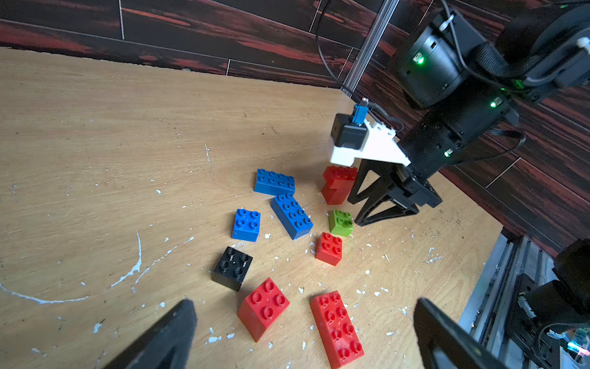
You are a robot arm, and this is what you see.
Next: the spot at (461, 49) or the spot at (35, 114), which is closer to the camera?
The spot at (461, 49).
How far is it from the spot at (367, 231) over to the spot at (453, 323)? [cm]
31.8 centimetres.
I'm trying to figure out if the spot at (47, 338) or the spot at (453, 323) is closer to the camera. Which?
The spot at (453, 323).
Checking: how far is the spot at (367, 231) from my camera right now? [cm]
38.6 centimetres.
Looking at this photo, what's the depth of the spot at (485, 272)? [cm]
43.8 centimetres.
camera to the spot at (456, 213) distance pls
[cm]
55.7 centimetres.
